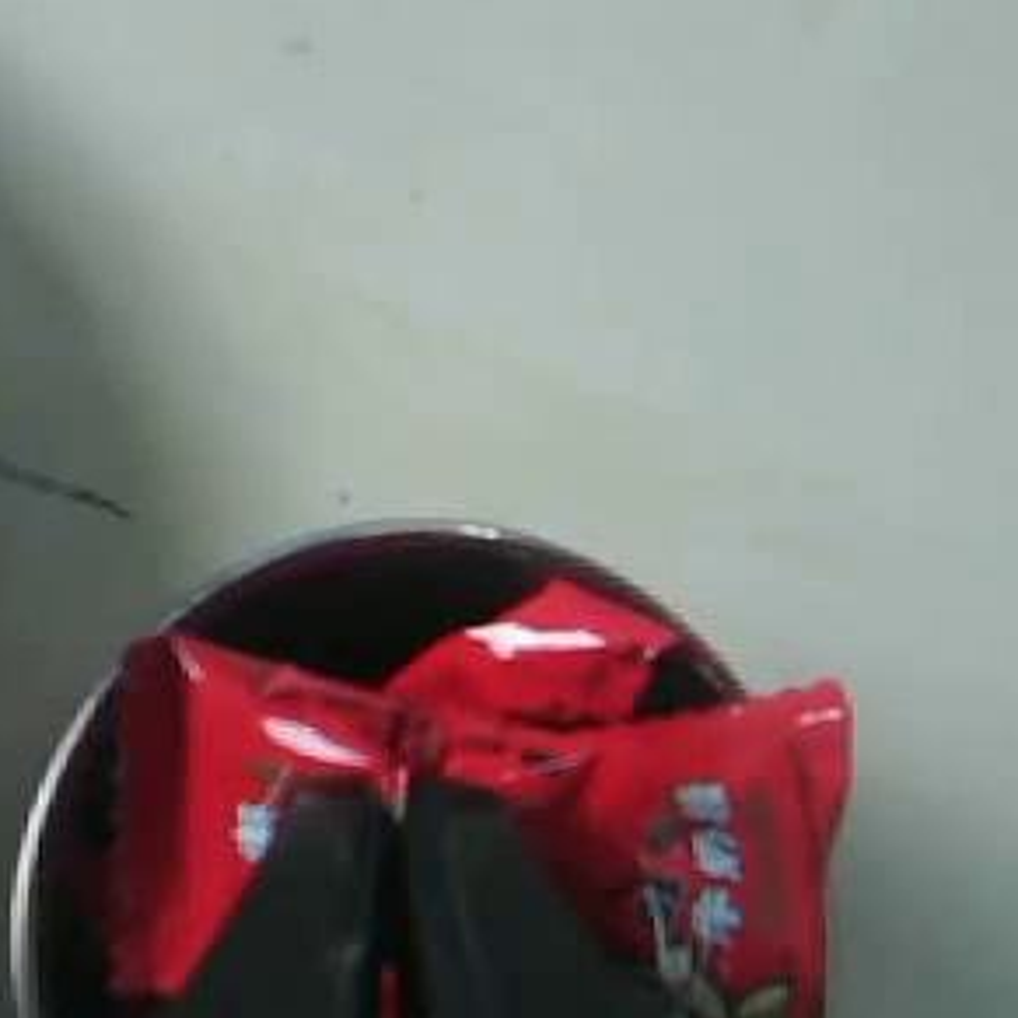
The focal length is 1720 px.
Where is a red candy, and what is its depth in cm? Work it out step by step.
Pixel: (568, 662)
Edge pixels: (524, 717), (546, 586)
Apparent size = √((546 - 524)² + (717 - 586)²) = 133 px
Real size ≈ 1.2 cm
Depth = focal length × real size / apparent size = 1720 × 1.2 / 133 = 15.5 cm
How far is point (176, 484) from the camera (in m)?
0.23
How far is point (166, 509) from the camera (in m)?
0.23
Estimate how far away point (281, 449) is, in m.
0.23
